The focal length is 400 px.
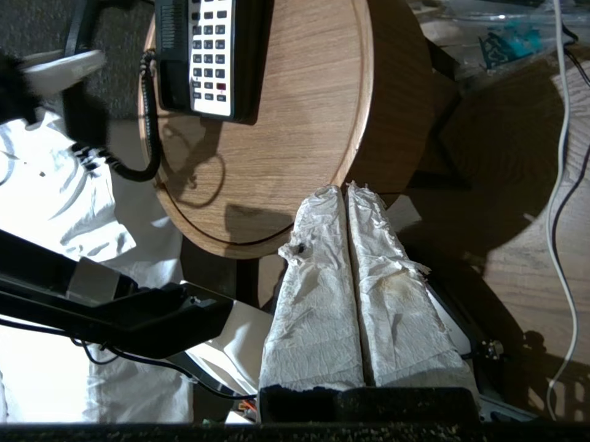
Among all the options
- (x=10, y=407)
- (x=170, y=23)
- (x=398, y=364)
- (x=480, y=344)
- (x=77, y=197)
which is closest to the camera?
(x=398, y=364)

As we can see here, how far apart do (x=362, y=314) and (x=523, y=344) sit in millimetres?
934

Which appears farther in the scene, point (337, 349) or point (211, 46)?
point (211, 46)

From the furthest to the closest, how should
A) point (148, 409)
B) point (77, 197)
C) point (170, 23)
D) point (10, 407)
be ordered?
point (10, 407), point (148, 409), point (77, 197), point (170, 23)

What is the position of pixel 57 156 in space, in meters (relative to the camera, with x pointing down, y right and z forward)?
(-0.131, -0.486, 0.814)

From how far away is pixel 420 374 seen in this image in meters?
0.07

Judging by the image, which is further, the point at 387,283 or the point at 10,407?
the point at 10,407

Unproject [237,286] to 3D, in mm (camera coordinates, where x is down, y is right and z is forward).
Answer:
(216, -187, 1274)

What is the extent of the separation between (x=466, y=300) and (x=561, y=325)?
19.5 cm

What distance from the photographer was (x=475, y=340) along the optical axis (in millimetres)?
681

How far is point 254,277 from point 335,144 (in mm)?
984

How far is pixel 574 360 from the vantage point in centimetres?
77.5

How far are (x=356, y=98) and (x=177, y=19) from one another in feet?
0.80

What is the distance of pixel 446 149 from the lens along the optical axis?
2.941 feet

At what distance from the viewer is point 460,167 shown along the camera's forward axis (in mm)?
881

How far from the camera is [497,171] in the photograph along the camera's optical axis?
83.0 centimetres

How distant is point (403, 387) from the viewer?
65mm

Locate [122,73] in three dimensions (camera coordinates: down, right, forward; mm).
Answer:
(-318, -373, 859)

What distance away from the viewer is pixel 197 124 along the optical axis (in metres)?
0.53

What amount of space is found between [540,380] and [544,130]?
533 millimetres

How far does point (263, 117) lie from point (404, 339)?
0.40 metres

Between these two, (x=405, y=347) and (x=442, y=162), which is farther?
(x=442, y=162)

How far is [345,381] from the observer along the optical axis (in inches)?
2.66
